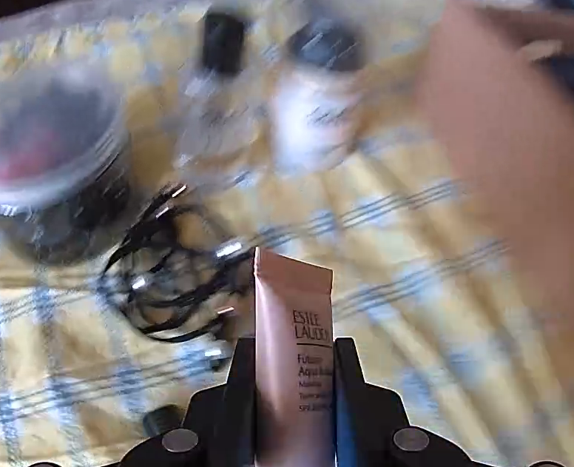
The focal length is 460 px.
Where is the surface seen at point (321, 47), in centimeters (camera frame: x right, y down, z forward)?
(1.6, -8.5, 19.8)

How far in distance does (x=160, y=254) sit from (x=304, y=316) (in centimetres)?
12.0

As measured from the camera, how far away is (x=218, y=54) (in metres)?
0.172

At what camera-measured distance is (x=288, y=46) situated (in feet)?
0.673

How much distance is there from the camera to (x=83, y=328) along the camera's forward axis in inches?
7.17

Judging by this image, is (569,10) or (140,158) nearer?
(140,158)

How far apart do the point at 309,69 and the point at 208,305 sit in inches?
4.62

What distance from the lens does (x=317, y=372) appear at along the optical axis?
3.92 inches

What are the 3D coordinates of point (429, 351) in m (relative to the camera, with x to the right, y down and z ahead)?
(0.066, 0.054, 0.198)

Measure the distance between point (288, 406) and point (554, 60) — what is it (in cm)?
29.5

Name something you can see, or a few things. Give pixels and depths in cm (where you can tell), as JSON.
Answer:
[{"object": "pink cosmetic tube", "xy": [294, 310], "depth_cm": 10.3}, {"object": "clear bottle", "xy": [216, 88]}, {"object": "cream bottle", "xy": [319, 95], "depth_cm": 21.5}]

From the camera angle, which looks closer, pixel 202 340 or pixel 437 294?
pixel 202 340

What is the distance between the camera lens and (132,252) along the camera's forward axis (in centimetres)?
20.4

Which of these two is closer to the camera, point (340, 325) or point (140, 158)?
point (340, 325)

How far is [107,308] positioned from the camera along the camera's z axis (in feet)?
0.620

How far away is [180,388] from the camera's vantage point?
17.5 cm

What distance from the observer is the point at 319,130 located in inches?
9.16

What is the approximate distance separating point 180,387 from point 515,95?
0.213 meters
